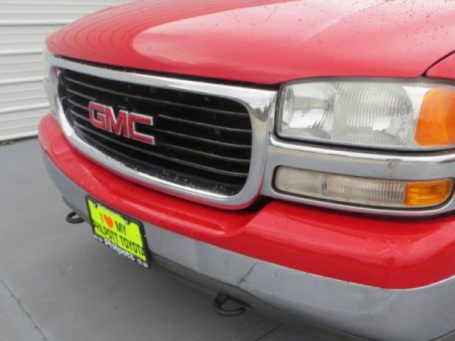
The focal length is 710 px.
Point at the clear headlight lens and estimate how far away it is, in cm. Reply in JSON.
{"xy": [379, 114], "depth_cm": 173.6}
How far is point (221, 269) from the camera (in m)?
1.917
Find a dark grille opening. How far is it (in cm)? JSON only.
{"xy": [175, 130], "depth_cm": 202.4}
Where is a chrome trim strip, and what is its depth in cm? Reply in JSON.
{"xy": [337, 295], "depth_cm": 177.1}
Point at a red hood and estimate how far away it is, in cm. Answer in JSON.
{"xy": [310, 25], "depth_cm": 188.2}
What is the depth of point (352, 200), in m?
1.774
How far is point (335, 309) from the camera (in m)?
1.794
